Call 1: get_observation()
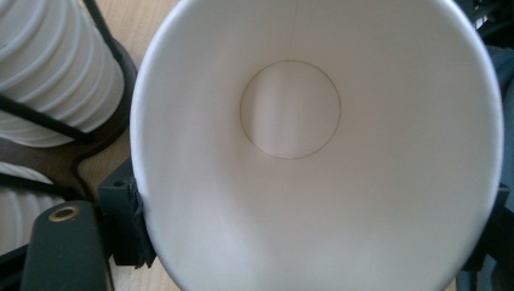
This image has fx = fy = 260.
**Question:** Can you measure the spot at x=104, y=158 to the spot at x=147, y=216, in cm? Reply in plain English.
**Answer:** As the crow flies, the spot at x=104, y=158 to the spot at x=147, y=216 is 14.0cm.

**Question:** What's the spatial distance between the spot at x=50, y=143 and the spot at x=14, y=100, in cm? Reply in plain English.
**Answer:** The spot at x=14, y=100 lies at a distance from the spot at x=50, y=143 of about 6.0cm.

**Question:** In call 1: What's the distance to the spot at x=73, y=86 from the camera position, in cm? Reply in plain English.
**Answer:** Along the camera's viewing axis, the spot at x=73, y=86 is 13.9cm out.

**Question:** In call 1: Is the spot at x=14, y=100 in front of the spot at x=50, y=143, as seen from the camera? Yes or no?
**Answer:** yes

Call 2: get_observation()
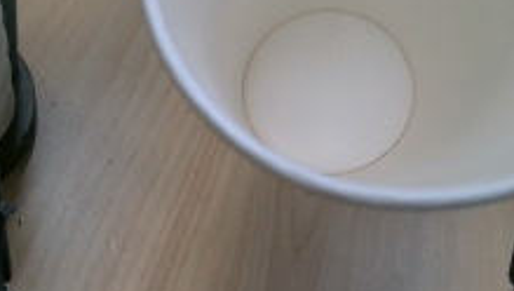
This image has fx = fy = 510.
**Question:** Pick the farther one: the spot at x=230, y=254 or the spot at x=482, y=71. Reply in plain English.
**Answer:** Of the pair the spot at x=230, y=254 and the spot at x=482, y=71, the one farther out is the spot at x=230, y=254.

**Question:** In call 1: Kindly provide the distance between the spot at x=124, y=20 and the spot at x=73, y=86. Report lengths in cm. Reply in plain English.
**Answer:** Measured in 3D, the distance from the spot at x=124, y=20 to the spot at x=73, y=86 is 10.6cm.

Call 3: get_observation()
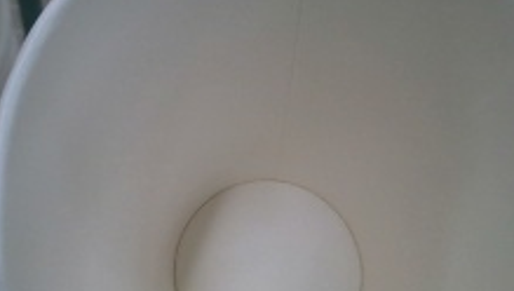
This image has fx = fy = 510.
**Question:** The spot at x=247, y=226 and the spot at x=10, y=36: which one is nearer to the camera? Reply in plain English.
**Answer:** Comparing how far the spot at x=247, y=226 and the spot at x=10, y=36 are from the camera, the nearer is the spot at x=10, y=36.

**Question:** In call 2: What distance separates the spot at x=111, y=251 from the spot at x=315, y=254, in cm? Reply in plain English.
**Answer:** The 3D distance between the spot at x=111, y=251 and the spot at x=315, y=254 comes to 9.2cm.

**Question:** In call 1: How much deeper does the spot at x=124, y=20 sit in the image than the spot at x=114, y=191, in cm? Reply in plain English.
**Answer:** The distance from the camera to the spot at x=124, y=20 exceeds that to the spot at x=114, y=191 by 15.1cm.

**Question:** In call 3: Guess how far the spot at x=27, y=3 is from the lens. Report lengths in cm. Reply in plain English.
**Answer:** In camera coordinates, the spot at x=27, y=3 has a depth of 13.6cm.

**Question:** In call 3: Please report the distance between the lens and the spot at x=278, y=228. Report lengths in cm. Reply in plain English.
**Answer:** Along the camera's viewing axis, the spot at x=278, y=228 is 15.2cm out.

